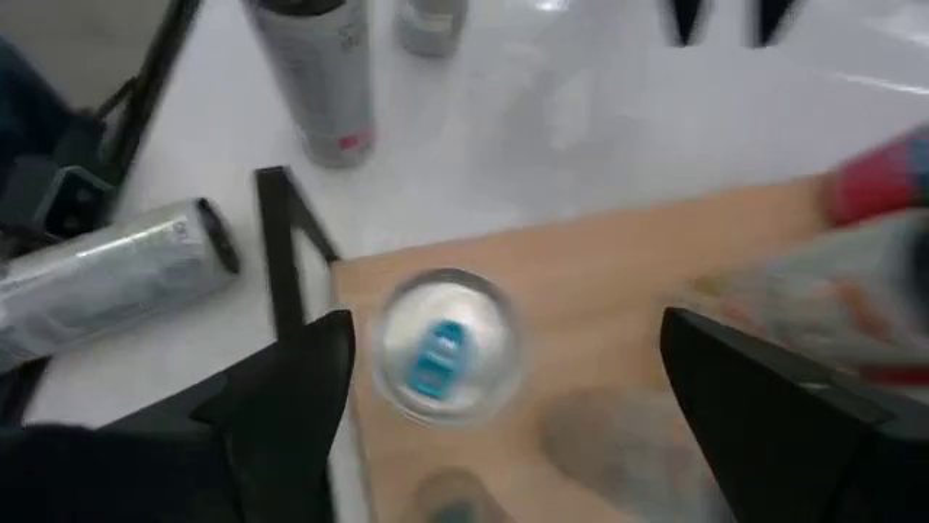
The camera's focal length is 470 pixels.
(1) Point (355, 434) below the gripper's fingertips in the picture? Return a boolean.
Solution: true
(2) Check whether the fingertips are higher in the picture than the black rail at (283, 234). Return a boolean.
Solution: false
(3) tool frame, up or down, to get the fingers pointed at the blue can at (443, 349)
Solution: down
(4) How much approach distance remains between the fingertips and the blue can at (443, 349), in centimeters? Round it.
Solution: about 4 centimeters
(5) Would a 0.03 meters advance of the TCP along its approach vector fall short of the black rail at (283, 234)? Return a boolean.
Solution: true
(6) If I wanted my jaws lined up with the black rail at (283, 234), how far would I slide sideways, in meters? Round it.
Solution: 0.07 meters left
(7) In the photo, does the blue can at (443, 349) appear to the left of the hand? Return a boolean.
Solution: true
